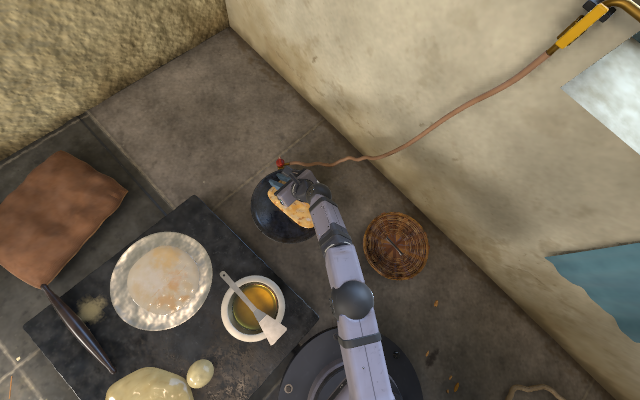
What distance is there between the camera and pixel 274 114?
4.130 feet

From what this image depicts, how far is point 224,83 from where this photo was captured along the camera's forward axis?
1.27m

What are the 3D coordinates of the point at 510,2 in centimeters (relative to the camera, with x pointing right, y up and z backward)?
(34.2, 35.4, -53.1)

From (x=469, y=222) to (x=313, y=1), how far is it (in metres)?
0.88

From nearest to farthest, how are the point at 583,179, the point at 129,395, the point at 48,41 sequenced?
the point at 583,179
the point at 129,395
the point at 48,41

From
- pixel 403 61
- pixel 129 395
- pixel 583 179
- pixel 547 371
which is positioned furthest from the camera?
pixel 547 371

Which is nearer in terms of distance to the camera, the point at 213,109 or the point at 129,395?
the point at 129,395

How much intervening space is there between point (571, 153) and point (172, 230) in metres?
1.13

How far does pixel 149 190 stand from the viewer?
110.0 cm

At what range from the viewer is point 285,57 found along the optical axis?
119.4 centimetres

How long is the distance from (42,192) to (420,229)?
4.407 ft

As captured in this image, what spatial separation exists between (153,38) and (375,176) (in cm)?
101.9

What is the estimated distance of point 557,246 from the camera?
823 millimetres

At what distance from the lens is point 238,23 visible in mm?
1286

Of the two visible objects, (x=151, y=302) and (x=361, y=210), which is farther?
(x=361, y=210)

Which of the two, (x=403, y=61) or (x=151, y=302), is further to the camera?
(x=151, y=302)

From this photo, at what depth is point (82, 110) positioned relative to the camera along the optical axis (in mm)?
1139

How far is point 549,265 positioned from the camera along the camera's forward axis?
897 millimetres

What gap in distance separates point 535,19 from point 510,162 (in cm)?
33.8

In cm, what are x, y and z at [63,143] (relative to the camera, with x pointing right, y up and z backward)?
(-95.7, 21.1, -110.3)

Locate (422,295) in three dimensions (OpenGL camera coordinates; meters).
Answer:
(0.388, -0.362, -1.120)

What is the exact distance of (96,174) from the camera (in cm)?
103.2

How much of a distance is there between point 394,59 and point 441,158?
1.090 feet
